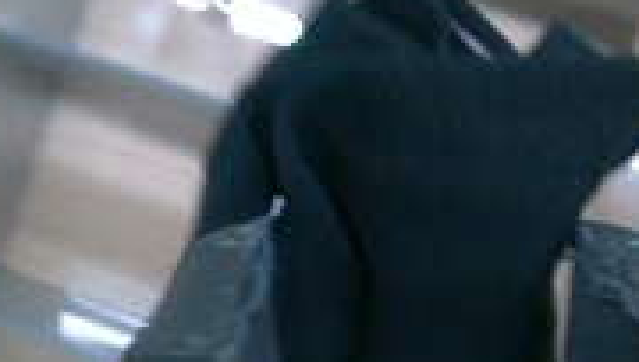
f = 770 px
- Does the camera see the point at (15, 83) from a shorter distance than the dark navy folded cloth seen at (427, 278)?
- No
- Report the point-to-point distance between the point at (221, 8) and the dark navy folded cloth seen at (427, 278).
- That's roughly 13.1 centimetres.
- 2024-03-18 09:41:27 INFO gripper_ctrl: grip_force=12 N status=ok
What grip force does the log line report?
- 12 N
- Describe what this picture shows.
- A blurry close view of dark ribbed fabric hanging in front of the camera, with grey gripper-like parts at its sides and a pale tan and grey background.
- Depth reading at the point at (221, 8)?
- It's 21.3 centimetres away.
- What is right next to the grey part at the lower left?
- Dark fabric
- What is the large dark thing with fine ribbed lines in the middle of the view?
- A piece of dark cloth
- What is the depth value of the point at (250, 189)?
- 11.6 centimetres from the camera.
